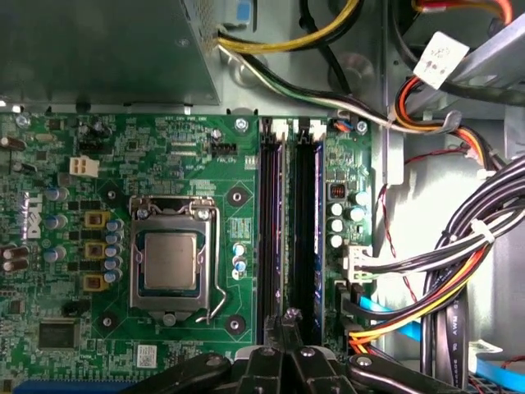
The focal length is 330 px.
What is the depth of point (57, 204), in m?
0.194
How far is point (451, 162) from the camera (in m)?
0.211
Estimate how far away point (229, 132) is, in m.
0.196
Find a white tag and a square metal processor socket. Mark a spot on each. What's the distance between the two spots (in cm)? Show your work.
White tag: at (444, 53), depth ≈ 12.0 cm
Square metal processor socket: at (170, 252), depth ≈ 18.7 cm
Offset in the image plane ≈ 14.8 cm
Depth offset = 18.7 - 12.0 = 6.7 cm
Total distance = √(offset in the image plane² + depth offset²) = √(14.8² + 6.7²) = 16.2 cm
